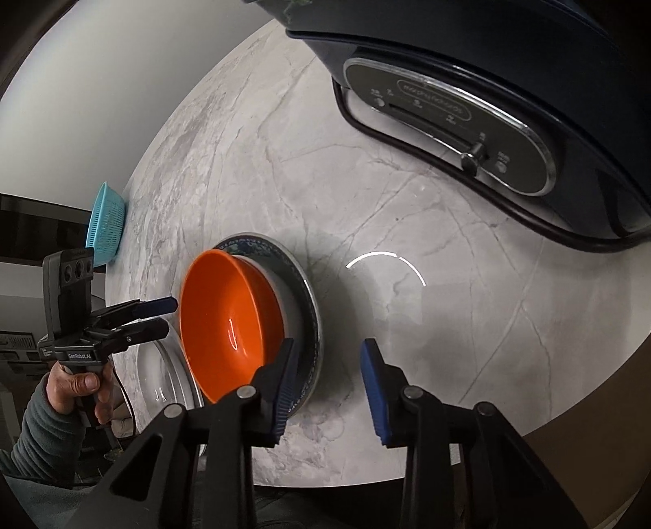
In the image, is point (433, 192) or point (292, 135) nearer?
point (433, 192)

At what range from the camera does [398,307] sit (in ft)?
0.550

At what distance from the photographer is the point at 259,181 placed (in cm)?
24.3

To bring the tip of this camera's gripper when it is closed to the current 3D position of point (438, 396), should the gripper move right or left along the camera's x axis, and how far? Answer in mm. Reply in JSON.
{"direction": "right", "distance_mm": 76}

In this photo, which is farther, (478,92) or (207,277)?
(207,277)

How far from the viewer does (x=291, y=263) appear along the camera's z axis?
0.151 m

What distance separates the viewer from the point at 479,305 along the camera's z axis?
0.141 metres

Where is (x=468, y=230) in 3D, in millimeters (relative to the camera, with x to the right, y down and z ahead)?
(97, -33, 149)

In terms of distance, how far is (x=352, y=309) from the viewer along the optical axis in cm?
18.3

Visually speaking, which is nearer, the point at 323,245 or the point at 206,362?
the point at 206,362

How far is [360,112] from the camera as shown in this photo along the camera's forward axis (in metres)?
0.196

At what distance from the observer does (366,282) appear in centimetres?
18.0

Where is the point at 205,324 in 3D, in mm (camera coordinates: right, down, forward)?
(-89, 34, 167)

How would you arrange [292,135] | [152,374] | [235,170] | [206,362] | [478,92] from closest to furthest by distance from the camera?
1. [478,92]
2. [206,362]
3. [292,135]
4. [235,170]
5. [152,374]

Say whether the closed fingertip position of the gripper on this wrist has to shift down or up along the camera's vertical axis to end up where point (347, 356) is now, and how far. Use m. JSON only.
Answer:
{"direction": "down", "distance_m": 0.023}

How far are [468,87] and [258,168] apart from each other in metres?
0.222

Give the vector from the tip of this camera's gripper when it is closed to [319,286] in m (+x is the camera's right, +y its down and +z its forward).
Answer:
(-0.007, -0.030, 0.068)

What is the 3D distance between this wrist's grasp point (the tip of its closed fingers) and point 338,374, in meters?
0.067

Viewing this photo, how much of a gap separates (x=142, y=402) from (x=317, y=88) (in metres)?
0.623

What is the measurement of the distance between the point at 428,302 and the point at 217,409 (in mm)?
141

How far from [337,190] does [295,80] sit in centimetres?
19.0

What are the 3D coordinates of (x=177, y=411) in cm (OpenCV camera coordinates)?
(-4.8, 4.3, 6.2)

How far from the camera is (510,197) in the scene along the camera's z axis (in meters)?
0.138

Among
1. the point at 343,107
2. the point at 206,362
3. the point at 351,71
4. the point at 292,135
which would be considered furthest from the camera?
the point at 292,135

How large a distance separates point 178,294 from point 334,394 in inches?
9.76

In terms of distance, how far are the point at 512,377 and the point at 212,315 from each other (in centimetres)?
21.6

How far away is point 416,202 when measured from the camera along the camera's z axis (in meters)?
0.168
